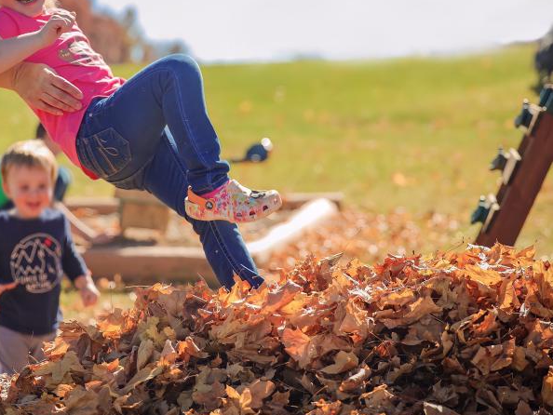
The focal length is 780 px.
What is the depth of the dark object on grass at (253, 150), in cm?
420.7
